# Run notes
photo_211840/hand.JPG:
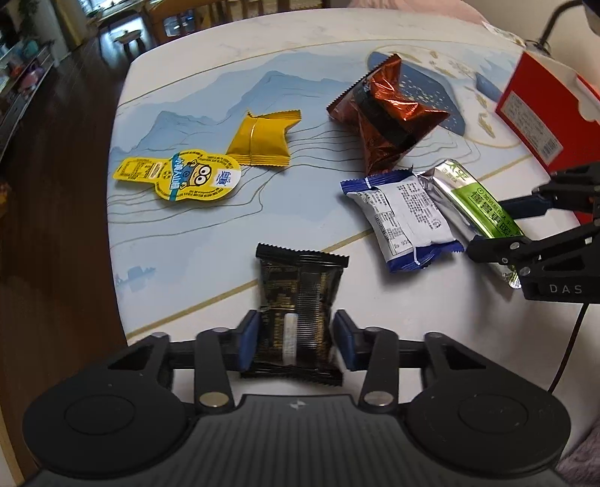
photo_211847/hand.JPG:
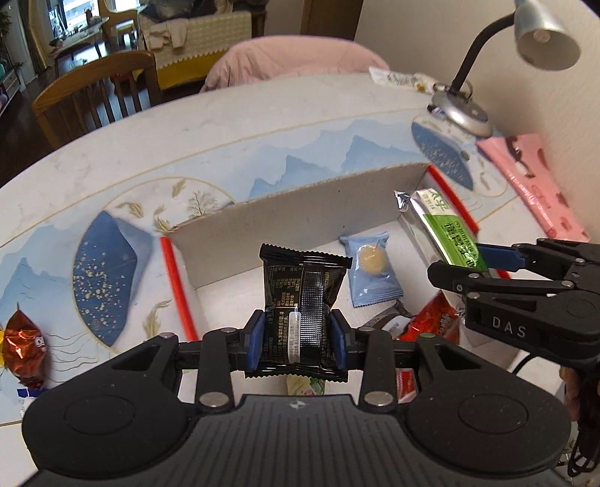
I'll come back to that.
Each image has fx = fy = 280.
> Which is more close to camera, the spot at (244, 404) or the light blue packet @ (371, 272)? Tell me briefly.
The spot at (244, 404), it seems.
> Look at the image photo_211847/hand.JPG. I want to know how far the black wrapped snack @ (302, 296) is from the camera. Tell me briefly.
Roughly 0.147 m.
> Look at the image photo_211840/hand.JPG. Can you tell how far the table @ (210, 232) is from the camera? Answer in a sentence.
It's about 0.195 m away.
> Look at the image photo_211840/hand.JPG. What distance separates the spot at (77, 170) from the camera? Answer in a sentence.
That's 1.218 m.
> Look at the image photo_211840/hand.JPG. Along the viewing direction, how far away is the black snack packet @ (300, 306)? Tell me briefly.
Close to 0.145 m.
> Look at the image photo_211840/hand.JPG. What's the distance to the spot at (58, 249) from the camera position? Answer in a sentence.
The depth is 0.998 m.
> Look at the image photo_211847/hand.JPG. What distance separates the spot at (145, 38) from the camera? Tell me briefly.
Somewhere near 1.132 m.
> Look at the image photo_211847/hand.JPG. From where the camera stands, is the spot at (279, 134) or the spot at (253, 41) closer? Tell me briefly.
The spot at (279, 134), I think.
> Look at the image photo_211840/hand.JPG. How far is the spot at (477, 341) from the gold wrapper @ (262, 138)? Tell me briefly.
About 0.223 m apart.
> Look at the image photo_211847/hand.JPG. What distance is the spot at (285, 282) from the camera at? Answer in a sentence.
I'd say 0.152 m.
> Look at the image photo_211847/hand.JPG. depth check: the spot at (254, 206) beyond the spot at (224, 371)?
yes
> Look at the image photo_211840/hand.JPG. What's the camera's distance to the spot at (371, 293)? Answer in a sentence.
I'd estimate 0.177 m.
